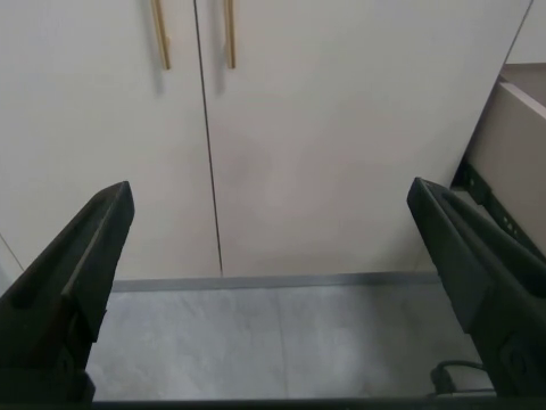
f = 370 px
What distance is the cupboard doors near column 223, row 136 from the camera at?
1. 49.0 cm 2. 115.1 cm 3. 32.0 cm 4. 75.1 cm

1

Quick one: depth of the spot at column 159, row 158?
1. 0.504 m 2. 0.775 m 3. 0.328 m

1

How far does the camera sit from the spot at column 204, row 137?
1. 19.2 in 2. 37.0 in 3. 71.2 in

1

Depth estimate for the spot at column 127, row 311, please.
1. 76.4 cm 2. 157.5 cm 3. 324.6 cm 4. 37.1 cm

1

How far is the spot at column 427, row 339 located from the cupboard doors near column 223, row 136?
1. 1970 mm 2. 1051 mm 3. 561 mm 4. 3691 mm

3

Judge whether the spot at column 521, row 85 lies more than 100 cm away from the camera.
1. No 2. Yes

1

